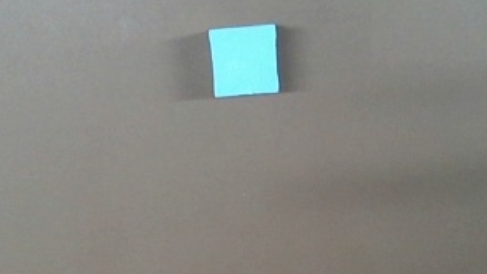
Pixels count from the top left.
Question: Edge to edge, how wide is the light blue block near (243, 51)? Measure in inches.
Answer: 2.3

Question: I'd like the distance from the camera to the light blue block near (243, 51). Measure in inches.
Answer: 21.5

